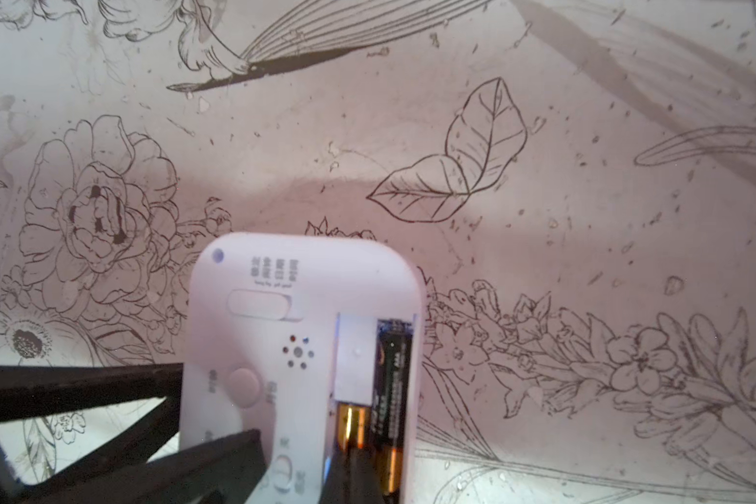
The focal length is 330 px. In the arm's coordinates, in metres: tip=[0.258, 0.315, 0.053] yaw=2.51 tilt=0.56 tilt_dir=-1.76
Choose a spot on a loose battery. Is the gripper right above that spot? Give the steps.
Loose battery: at (351, 420)
Where the gripper would land: (377, 417)
Gap right in the picture ~ 0.000 m
Gap up in the picture ~ 0.014 m
Picture right, in the arm's axes = (cos(yaw), sin(yaw)) = (cos(2.51), sin(2.51)) = (-0.807, 0.590)
Picture up, in the arm's axes = (-sin(yaw), cos(yaw)) = (-0.590, -0.807)
Move = gap right * picture right + gap up * picture up = 0.000 * (-0.807, 0.590) + 0.014 * (-0.590, -0.807) = (-0.008, -0.011) m
Goal = tip + move = (0.258, 0.315) + (-0.008, -0.011) = (0.250, 0.304) m
Distance to move = sqrt((-0.008)**2 + (-0.011)**2) = 0.014 m
Lined up (within 0.02 m)? 0.014 < 0.02, so yes
